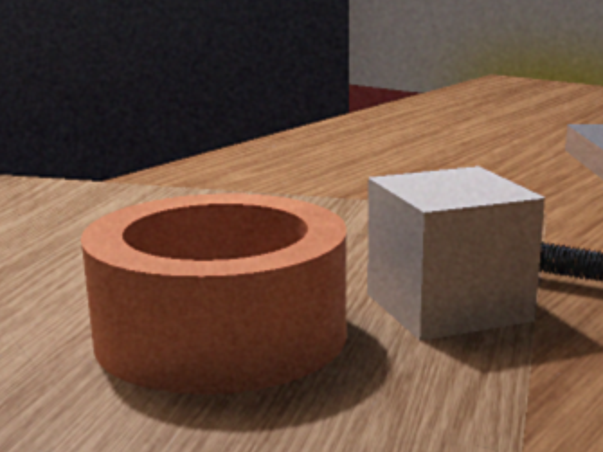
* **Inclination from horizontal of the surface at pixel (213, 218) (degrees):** 90
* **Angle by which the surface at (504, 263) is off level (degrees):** 90
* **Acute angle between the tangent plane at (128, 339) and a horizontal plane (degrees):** 90
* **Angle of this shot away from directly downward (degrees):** 72
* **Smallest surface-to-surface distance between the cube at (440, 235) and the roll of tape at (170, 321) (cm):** 2.3
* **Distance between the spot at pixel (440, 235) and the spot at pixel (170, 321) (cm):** 11.6
